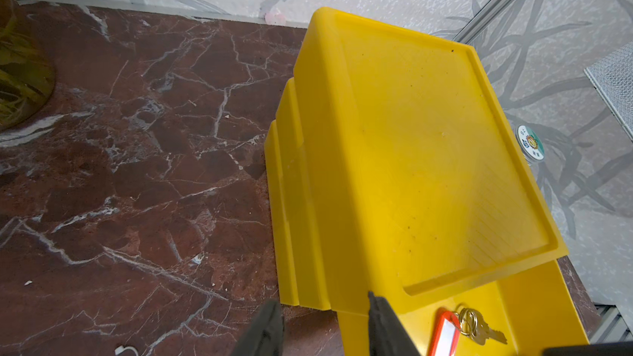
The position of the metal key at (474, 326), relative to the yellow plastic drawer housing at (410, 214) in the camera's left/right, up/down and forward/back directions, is 7.9cm right, 10.5cm down and 6.6cm forward.
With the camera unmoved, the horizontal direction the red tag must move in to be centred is left.
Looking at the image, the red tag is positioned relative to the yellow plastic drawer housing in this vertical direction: down.
